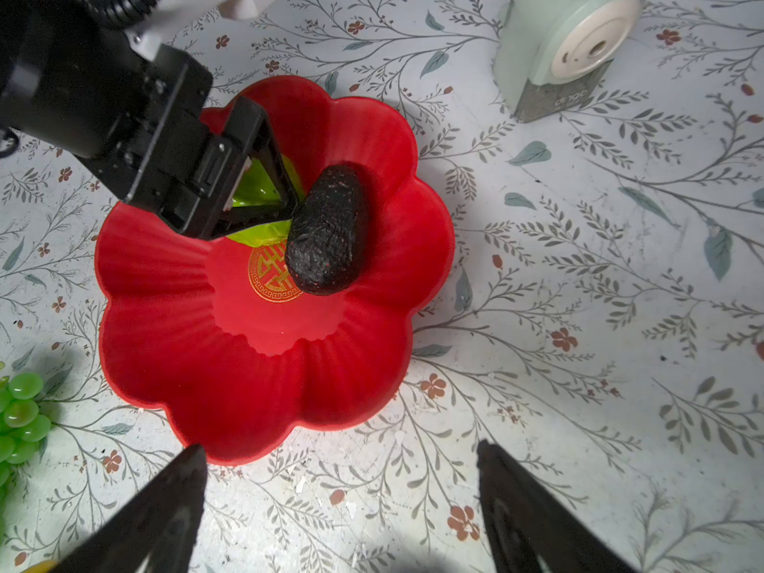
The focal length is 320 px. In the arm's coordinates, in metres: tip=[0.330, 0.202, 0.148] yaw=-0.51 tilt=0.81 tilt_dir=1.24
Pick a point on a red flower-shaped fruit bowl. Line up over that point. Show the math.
Red flower-shaped fruit bowl: pixel (254, 356)
Going straight down, the gripper lands at: (376, 424)
Offset right in the image: about -0.091 m
Offset up in the image: about 0.044 m
Image right, in the arm's axes = (cos(yaw), sin(yaw)) = (cos(-0.51), sin(-0.51)) = (0.873, -0.488)
Image up, in the arm's axes = (-sin(yaw), cos(yaw)) = (0.488, 0.873)
Move = offset right * image right + offset up * image up = -0.091 * (0.873, -0.488) + 0.044 * (0.488, 0.873) = (-0.058, 0.083) m
Goal = tip + move = (0.330, 0.202) + (-0.058, 0.083) = (0.272, 0.285) m
Distance to move = sqrt((-0.058)^2 + 0.083^2) = 0.101 m
Lined up before moving (within 0.02 m)? 0.101 >= 0.02, so no
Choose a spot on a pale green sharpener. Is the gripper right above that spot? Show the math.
Pale green sharpener: pixel (563, 38)
Going straight down, the gripper lands at: (376, 424)
Offset right in the image: about 0.123 m
Offset up in the image: about 0.204 m
Image right, in the arm's axes = (cos(yaw), sin(yaw)) = (cos(-0.51), sin(-0.51)) = (0.873, -0.488)
Image up, in the arm's axes = (-sin(yaw), cos(yaw)) = (0.488, 0.873)
Move = offset right * image right + offset up * image up = 0.123 * (0.873, -0.488) + 0.204 * (0.488, 0.873) = (0.207, 0.118) m
Goal = tip + move = (0.330, 0.202) + (0.207, 0.118) = (0.537, 0.320) m
Distance to move = sqrt(0.207^2 + 0.118^2) = 0.238 m
Lined up (within 0.02 m)? 0.238 >= 0.02, so no
